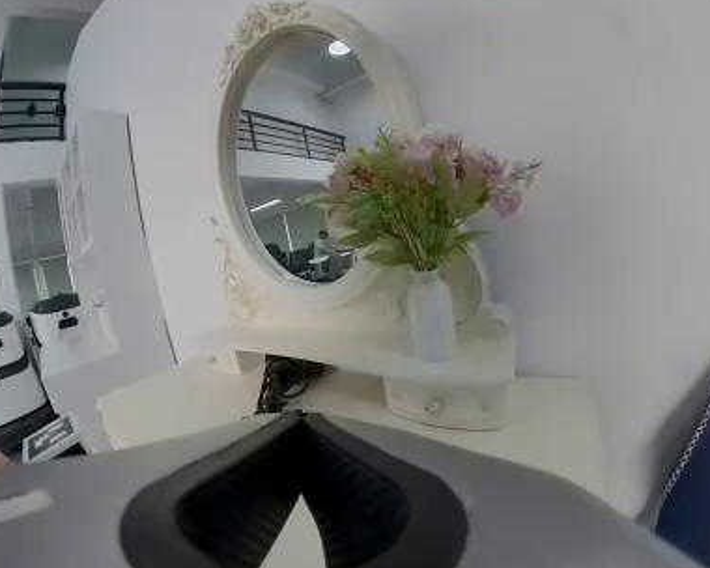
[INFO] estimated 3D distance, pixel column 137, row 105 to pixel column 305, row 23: 101.3 centimetres
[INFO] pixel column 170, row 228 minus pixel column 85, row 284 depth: -31.6 centimetres
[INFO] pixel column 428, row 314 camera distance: 38.2 centimetres
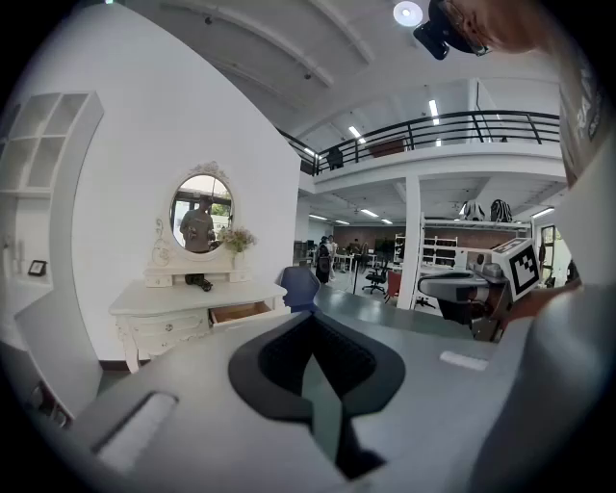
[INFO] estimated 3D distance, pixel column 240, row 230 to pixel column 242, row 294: 42.7 centimetres
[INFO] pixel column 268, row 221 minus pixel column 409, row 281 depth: -88.4 centimetres
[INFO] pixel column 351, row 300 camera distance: 272.4 centimetres
